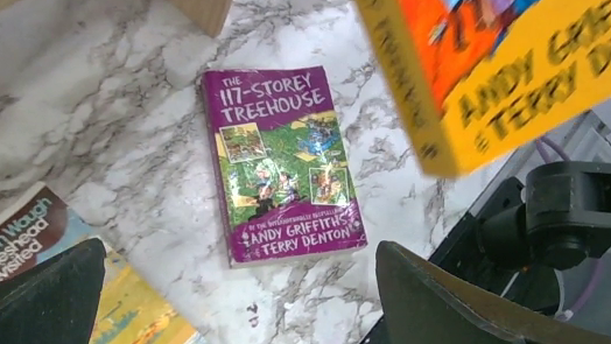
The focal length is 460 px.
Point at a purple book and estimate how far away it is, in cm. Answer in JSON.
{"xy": [288, 202], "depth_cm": 43.1}
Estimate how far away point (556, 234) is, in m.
0.400
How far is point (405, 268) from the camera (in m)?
0.121
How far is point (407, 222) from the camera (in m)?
0.497
